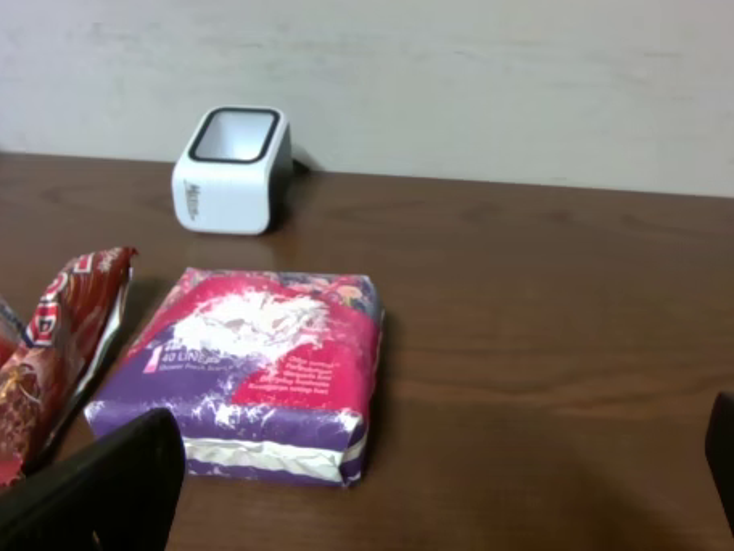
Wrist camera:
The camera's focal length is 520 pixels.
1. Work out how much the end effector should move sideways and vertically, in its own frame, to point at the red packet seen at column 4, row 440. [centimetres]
left by 21.2cm, then down by 11.6cm
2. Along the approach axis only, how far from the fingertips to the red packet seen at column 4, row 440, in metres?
0.121m
